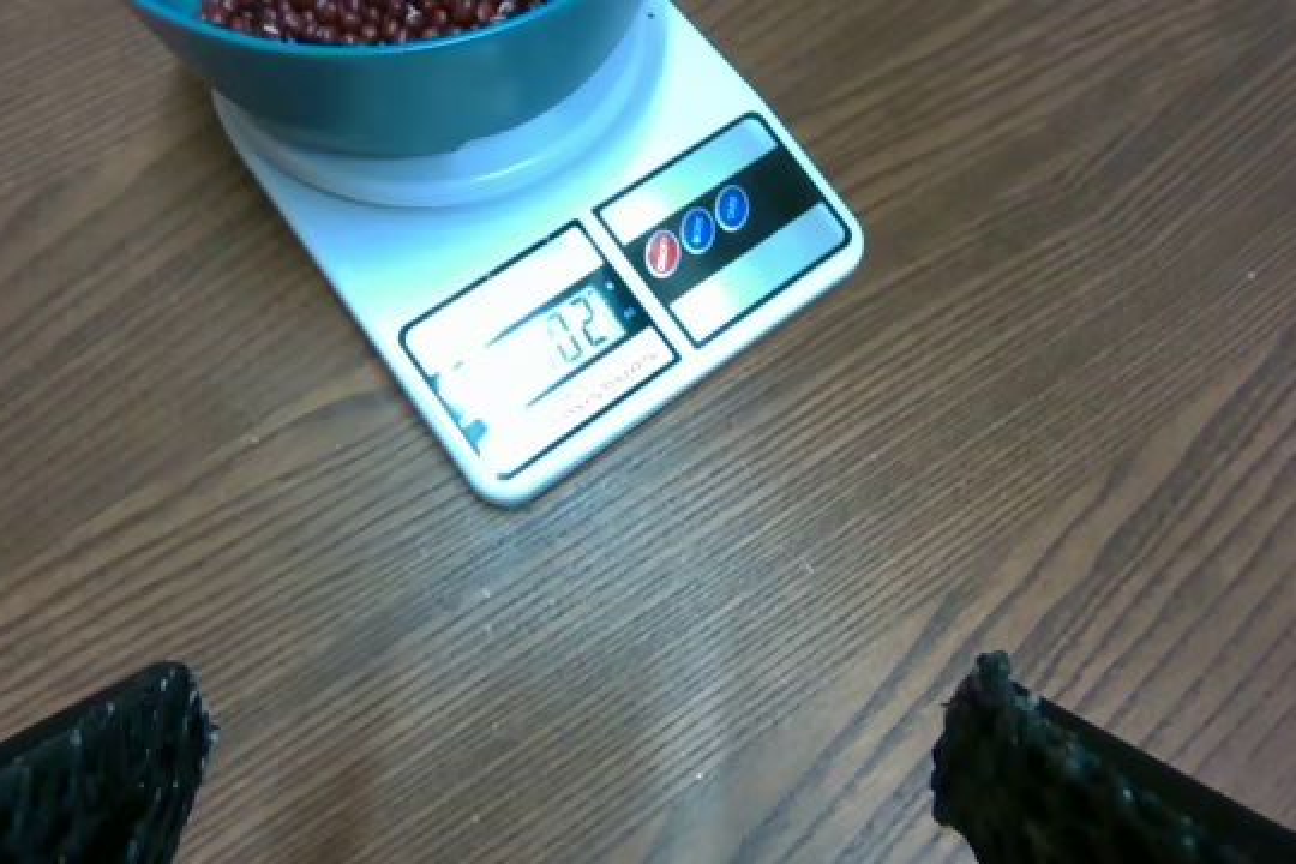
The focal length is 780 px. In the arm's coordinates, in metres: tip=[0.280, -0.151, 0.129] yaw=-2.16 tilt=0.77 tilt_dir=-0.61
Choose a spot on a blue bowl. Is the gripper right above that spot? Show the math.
Blue bowl: pixel (380, 99)
Spot straight below the gripper: (572, 697)
Offset right in the picture ≈ -0.048 m
Offset up in the picture ≈ 0.134 m
Picture right, in the arm's axes = (cos(yaw), sin(yaw)) = (cos(-2.16), sin(-2.16)) = (-0.556, -0.831)
Picture up, in the arm's axes = (-sin(yaw), cos(yaw)) = (0.831, -0.556)
Move = offset right × picture right + offset up × picture up = -0.048 × (-0.556, -0.831) + 0.134 × (0.831, -0.556) = (0.138, -0.035) m
Goal = tip + move = (0.280, -0.151) + (0.138, -0.035) = (0.418, -0.186) m
Distance to move = √(0.138² + (-0.035)²) = 0.142 m
Lined up (within 0.02 m)? 0.142 ≥ 0.02, so no
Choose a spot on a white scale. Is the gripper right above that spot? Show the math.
White scale: pixel (562, 262)
Spot straight below the gripper: (572, 697)
Offset right in the picture ≈ -0.005 m
Offset up in the picture ≈ 0.129 m
Picture right, in the arm's axes = (cos(yaw), sin(yaw)) = (cos(-2.16), sin(-2.16)) = (-0.556, -0.831)
Picture up, in the arm's axes = (-sin(yaw), cos(yaw)) = (0.831, -0.556)
Move = offset right × picture right + offset up × picture up = -0.005 × (-0.556, -0.831) + 0.129 × (0.831, -0.556) = (0.110, -0.068) m
Goal = tip + move = (0.280, -0.151) + (0.110, -0.068) = (0.390, -0.219) m
Distance to move = √(0.110² + (-0.068)²) = 0.129 m
Lined up (within 0.02 m)? 0.129 ≥ 0.02, so no
